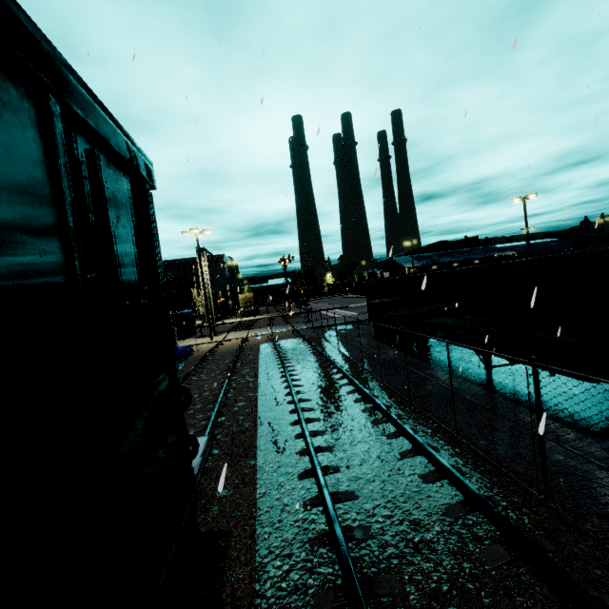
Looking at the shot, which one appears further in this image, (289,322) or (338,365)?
(289,322)

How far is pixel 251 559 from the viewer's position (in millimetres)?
4129

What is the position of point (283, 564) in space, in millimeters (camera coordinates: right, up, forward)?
(-278, -3375, 3949)

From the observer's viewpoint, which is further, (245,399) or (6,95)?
(245,399)

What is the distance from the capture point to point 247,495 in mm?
5449

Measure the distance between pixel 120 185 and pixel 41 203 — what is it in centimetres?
106

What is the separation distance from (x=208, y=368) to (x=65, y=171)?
15215mm

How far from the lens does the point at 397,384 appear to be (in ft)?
36.3

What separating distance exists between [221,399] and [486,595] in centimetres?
845

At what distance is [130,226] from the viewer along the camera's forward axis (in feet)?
8.36

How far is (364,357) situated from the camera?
14.7 meters

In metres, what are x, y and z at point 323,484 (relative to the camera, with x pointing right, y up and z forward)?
(0.30, -2.95, 4.98)

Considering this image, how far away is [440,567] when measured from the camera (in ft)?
11.7

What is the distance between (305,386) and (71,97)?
10083 millimetres

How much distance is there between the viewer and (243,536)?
4.52m

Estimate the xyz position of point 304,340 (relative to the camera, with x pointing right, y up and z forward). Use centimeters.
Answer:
(3, -240, 2048)

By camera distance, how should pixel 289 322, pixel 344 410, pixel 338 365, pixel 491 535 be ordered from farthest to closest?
pixel 289 322 → pixel 338 365 → pixel 344 410 → pixel 491 535

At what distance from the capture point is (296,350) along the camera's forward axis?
1773 centimetres

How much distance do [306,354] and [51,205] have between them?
49.7 feet

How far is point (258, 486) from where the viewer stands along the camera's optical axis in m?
5.69

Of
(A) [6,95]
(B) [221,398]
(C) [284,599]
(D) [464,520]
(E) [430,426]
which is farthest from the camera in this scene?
(B) [221,398]

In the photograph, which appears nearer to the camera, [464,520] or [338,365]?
[464,520]

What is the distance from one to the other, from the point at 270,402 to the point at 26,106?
9430mm
